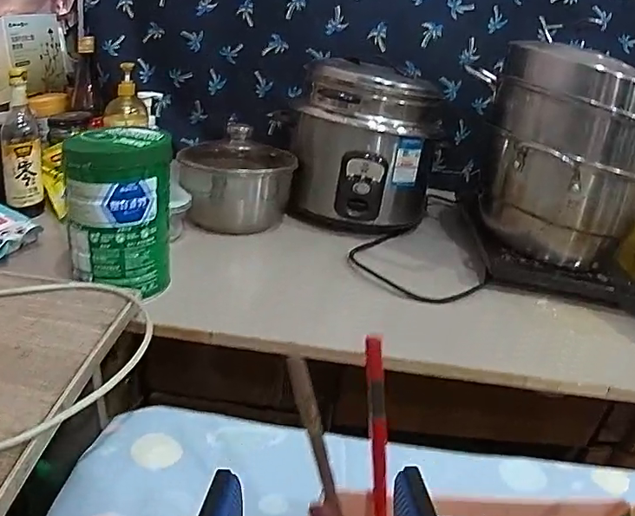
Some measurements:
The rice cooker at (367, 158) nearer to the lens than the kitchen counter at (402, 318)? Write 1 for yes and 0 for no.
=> 0
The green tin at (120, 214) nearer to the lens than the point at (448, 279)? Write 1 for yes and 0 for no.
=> 1
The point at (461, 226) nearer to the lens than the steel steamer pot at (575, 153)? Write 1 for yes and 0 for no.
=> 0
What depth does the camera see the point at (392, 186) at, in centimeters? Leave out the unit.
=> 82.3
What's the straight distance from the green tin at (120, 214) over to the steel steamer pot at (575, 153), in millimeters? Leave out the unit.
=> 594
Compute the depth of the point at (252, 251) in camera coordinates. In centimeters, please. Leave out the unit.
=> 76.8
